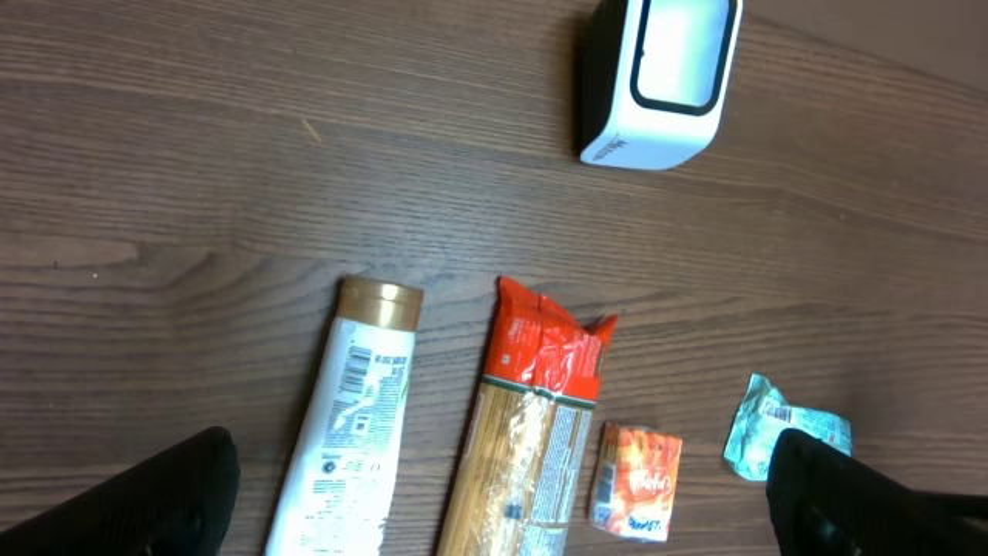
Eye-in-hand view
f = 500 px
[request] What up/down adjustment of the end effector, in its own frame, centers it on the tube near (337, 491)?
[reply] down by 162 mm
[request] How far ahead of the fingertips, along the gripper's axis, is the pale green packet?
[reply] 267 mm
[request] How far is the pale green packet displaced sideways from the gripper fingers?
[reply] right by 235 mm
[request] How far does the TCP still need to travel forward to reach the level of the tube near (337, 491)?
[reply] 132 mm
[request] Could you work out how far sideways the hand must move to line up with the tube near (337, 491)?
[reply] left by 90 mm
